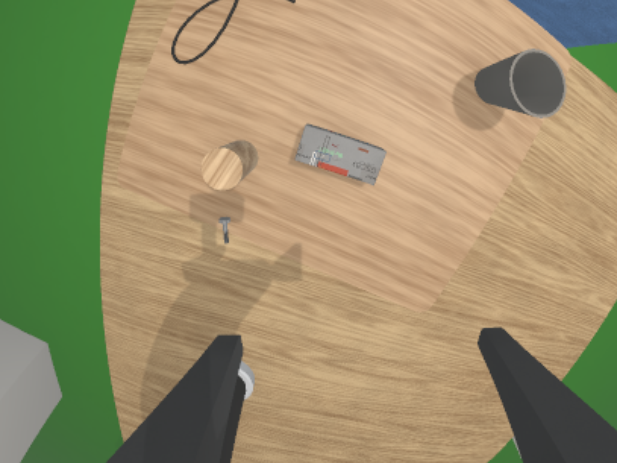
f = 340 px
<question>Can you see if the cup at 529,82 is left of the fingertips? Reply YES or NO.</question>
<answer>NO.</answer>
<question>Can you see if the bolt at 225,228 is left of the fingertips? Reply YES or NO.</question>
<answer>YES.</answer>
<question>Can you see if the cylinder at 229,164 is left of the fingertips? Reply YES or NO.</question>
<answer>YES.</answer>
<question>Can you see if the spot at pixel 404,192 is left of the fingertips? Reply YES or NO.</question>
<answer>NO.</answer>
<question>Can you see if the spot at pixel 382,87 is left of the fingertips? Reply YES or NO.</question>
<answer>NO.</answer>
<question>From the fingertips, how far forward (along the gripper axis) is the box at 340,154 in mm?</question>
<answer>271 millimeters.</answer>
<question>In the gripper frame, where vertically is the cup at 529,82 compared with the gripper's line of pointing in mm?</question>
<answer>Up by 106 millimeters.</answer>
